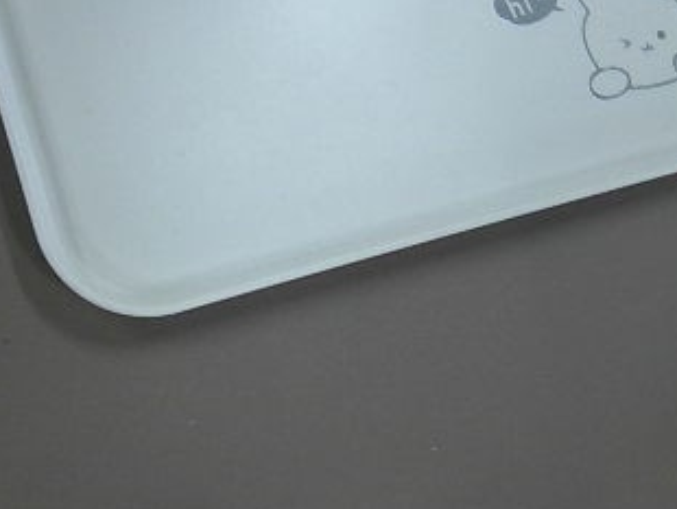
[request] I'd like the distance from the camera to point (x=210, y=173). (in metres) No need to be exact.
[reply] 0.33 metres.
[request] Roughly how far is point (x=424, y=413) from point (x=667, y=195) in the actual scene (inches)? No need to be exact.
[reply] 5 inches.
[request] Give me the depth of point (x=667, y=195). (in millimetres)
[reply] 399 millimetres.
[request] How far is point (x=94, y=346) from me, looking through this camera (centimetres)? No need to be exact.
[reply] 31 centimetres.
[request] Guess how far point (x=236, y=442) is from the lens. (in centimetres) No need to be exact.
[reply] 32 centimetres.
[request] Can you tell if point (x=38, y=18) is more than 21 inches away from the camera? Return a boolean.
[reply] False
